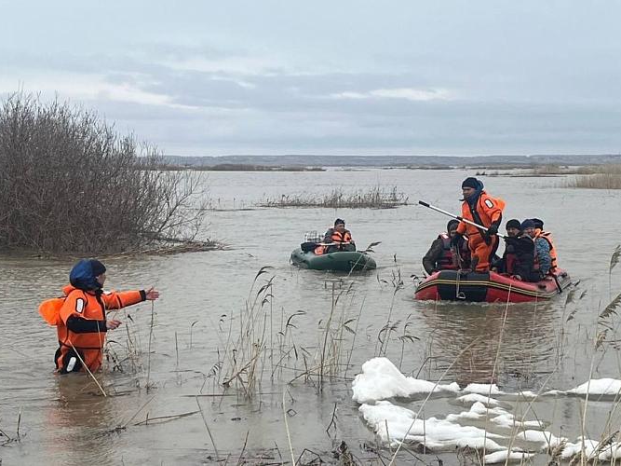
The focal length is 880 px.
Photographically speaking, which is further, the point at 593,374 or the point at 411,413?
the point at 593,374

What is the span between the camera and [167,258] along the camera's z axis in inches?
731

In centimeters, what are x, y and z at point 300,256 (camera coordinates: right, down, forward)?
(-19, 45, 1655)

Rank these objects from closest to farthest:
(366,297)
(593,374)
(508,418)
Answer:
1. (508,418)
2. (593,374)
3. (366,297)

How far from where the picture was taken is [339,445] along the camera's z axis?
5.78 m

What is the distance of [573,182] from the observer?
1995 inches

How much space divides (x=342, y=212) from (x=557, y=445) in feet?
91.6

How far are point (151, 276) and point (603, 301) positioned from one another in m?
7.76

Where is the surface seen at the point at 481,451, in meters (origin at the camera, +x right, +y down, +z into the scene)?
(1.07, 1.37, 5.55)

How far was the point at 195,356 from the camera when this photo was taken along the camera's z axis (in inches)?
348

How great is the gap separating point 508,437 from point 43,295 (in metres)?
9.25

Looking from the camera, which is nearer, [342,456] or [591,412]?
[342,456]

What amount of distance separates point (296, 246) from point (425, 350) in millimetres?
12187

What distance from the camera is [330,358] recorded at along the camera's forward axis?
7.99 m

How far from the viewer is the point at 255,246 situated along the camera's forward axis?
69.2ft

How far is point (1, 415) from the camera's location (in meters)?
6.61

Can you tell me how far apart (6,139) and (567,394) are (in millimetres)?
14608

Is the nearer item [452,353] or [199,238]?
[452,353]

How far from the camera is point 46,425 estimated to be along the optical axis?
6.30 m

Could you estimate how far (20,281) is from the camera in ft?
48.9

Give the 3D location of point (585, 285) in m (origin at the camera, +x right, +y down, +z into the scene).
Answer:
(4.44, 0.85, 14.31)

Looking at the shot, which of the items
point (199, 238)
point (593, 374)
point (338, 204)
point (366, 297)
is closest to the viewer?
point (593, 374)

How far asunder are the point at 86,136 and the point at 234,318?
9221 millimetres
